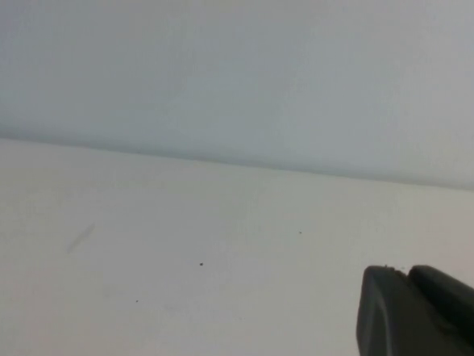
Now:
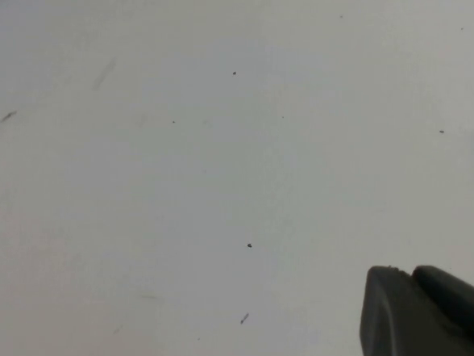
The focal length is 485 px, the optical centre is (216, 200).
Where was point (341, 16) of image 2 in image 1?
[301, 233]
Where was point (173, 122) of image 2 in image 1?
[137, 300]
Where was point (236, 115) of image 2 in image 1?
[197, 306]
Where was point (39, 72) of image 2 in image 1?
[19, 223]
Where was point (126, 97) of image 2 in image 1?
[97, 265]
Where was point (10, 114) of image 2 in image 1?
out of view
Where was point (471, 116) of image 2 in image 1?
hidden
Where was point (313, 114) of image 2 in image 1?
[268, 320]
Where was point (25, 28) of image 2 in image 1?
[16, 178]
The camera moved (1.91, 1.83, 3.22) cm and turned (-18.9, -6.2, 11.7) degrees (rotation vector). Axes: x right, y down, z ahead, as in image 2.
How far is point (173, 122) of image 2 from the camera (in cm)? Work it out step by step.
Match in image 1: (137, 300)
Lens distortion: small
Corrected for the turn = (137, 300) rotated by (18.9, 6.2, -11.7) degrees = (196, 147)
Shift in y = 147 - 122 = 25 px
Pixels from centre = 147 - 200 = -53 px
Depth = (focal length · move down - pixels from centre · move ahead) / shift = (485 · 1.83 - (-53) · 3.22) / 25 = (887.55 - (-170.66)) / 25 = 1058.21 / 25 = 42.3 cm
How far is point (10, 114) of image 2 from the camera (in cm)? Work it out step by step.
Match in image 1: out of view, so can't triangulate
Depth by eye ≈ 48.2 cm
